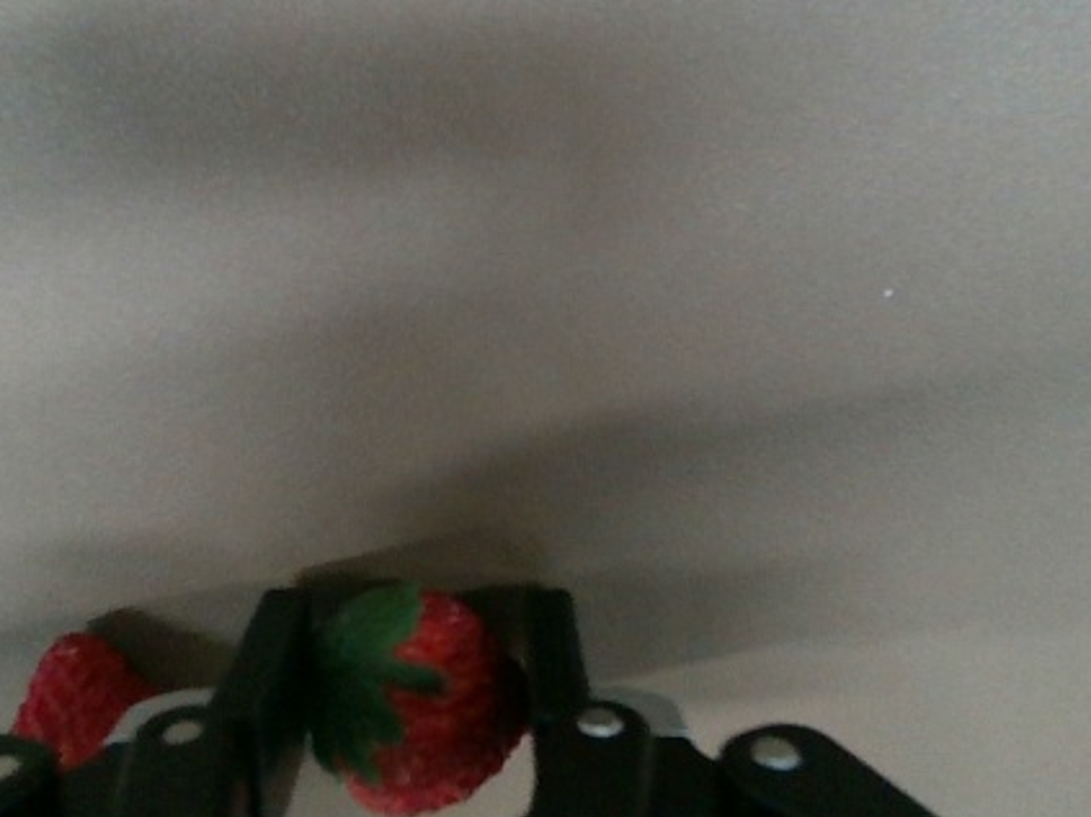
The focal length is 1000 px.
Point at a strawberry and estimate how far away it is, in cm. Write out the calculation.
Location: (416, 707)
Opposite edges: (333, 618), (484, 780)
Apparent size = √((484 - 333)² + (780 - 618)²) = 221 px
Physical size ≈ 3.2 cm
Distance from the camera = focal length · physical size / apparent size = 1000 · 3.2 / 221 = 14.5 cm
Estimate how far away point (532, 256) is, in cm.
13.8
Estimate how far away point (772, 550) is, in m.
0.154
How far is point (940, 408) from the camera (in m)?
0.144
